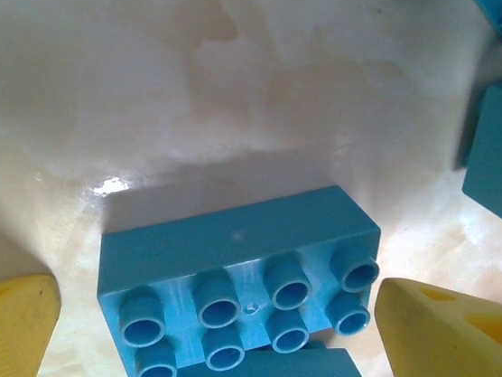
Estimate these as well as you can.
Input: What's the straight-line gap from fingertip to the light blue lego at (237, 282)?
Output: 18 mm
